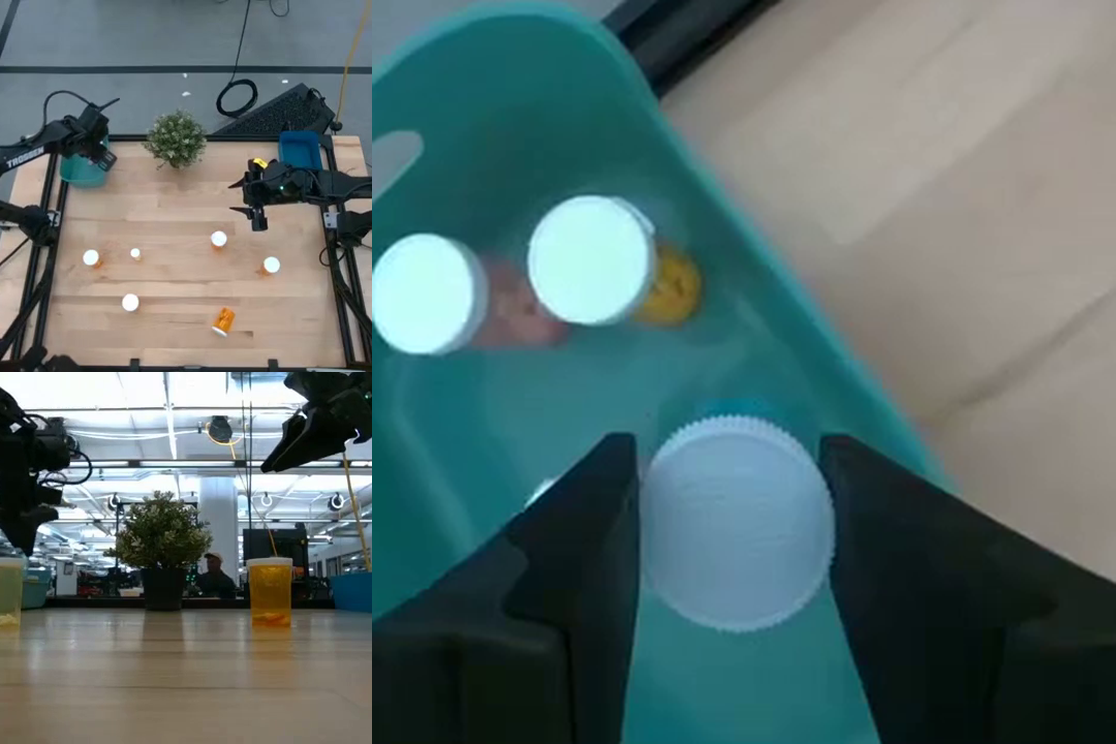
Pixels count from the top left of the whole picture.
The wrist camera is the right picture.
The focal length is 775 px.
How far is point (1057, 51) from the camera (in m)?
0.19
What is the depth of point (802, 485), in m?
0.10
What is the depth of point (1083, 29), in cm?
18.9
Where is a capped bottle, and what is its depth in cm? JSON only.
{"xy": [728, 525], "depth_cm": 9.7}
